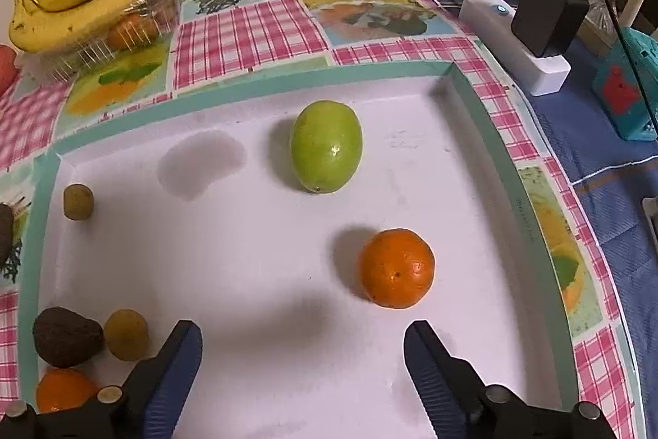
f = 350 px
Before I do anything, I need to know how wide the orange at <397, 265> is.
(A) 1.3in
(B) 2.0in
(A) 1.3in
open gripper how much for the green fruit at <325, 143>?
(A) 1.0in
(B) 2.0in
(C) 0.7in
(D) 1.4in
(D) 1.4in
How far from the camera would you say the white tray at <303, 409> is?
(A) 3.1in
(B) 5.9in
(B) 5.9in
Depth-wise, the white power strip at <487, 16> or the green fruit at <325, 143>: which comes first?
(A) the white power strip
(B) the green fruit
(B) the green fruit
